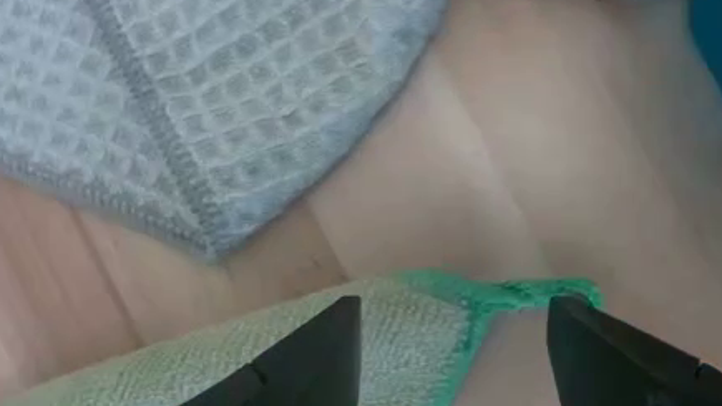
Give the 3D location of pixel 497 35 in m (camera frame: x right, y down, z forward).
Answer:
(0.033, -0.040, 0.129)

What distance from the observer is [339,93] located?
129 mm

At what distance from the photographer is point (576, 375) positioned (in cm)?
8.8

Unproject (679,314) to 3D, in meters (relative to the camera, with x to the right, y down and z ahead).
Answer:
(0.074, 0.026, 0.119)

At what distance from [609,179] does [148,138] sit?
113 millimetres

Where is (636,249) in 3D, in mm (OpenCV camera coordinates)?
(65, 11, 121)

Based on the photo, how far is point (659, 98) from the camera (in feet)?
0.40

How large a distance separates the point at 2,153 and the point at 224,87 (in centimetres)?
6.1

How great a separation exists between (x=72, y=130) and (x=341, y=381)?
0.10m

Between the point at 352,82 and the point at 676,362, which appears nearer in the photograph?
the point at 676,362

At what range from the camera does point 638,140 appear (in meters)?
0.12

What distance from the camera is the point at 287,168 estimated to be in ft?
0.42

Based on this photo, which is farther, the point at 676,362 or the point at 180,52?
the point at 180,52

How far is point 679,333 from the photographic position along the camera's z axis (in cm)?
11.9

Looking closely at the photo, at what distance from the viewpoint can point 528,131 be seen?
0.414 ft

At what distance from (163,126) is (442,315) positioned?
0.08 metres

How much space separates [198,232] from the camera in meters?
0.14

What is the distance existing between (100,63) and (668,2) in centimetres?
14.0

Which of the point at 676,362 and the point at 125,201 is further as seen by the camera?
the point at 125,201

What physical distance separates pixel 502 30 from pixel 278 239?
7.4 centimetres

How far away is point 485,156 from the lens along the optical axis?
0.418 feet
